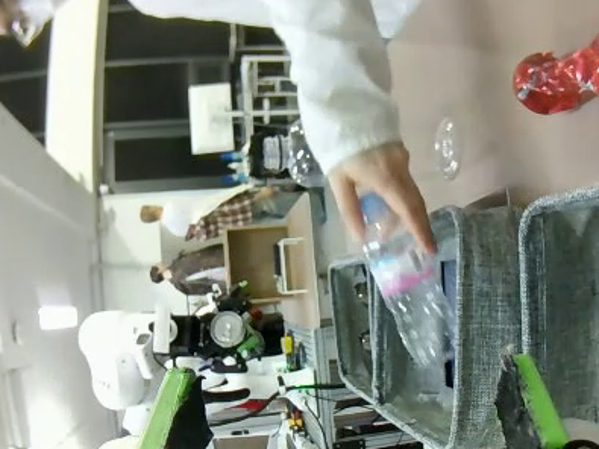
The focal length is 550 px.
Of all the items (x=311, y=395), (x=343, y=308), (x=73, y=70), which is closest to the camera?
(x=343, y=308)

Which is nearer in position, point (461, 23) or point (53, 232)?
point (461, 23)

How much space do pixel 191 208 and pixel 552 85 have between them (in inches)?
217.35

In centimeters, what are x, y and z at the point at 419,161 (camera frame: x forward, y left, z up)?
(77.8, -17.1, 9.1)

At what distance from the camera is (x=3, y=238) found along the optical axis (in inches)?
129.36

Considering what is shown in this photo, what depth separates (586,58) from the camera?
334 millimetres

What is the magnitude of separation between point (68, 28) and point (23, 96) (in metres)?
0.888

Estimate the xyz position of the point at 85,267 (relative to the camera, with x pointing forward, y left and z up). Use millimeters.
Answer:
(5142, 2095, -407)

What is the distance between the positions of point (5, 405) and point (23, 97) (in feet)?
11.175

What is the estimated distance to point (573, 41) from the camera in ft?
1.336

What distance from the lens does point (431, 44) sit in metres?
0.700

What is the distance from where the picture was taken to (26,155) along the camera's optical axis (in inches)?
147.85

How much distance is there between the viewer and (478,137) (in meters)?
0.594

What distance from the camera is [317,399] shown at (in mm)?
2368

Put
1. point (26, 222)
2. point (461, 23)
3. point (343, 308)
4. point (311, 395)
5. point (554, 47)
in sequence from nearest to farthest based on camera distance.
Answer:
point (554, 47)
point (461, 23)
point (343, 308)
point (311, 395)
point (26, 222)

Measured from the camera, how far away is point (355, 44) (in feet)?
1.642

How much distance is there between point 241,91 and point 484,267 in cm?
479.4

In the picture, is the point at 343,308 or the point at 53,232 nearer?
the point at 343,308

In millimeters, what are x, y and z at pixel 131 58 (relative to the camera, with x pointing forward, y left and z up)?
(5724, 1857, 1823)

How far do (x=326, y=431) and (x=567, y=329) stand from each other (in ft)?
6.908

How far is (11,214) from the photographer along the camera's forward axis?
11.261ft

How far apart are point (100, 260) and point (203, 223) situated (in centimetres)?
145.8

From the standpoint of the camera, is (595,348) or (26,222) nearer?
(595,348)
